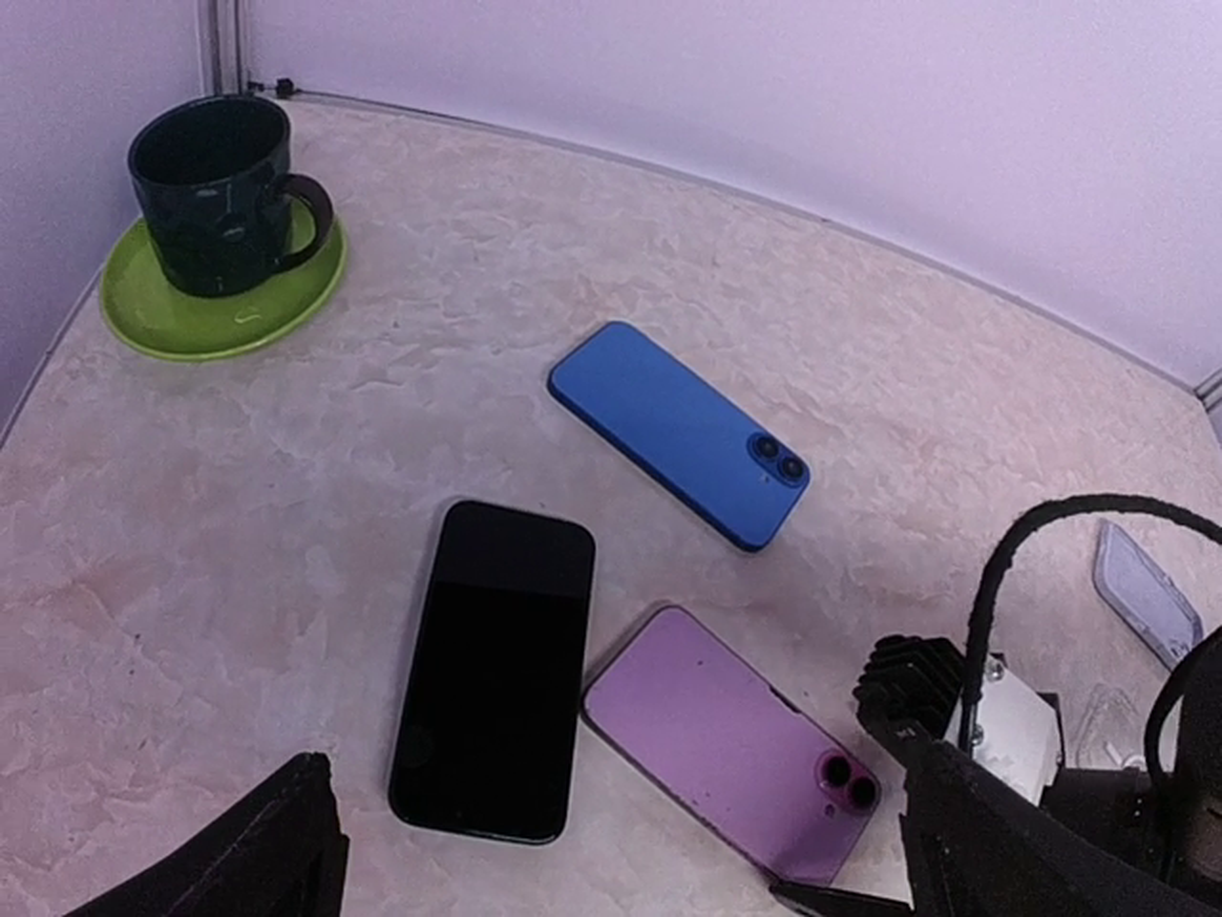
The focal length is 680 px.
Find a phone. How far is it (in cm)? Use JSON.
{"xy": [482, 768], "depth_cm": 24.7}
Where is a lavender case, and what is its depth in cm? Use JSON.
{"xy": [680, 705], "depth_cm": 28.9}
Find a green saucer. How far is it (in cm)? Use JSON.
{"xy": [167, 323], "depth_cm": 31.1}
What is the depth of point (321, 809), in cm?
8.9
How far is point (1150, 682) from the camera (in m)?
0.375
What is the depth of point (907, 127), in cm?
47.5
